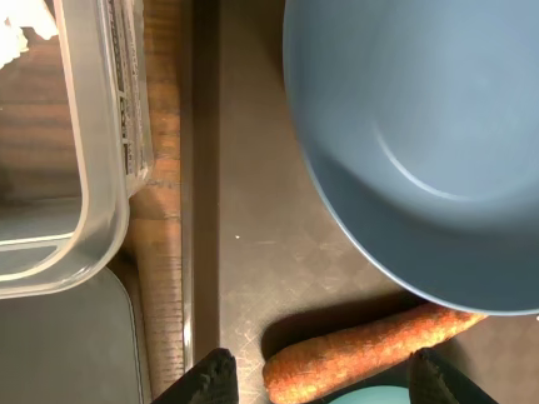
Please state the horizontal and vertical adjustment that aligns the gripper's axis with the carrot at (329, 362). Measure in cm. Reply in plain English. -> It's 1 centimetre right and 6 centimetres down.
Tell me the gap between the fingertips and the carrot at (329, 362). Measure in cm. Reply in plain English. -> Roughly 9 centimetres.
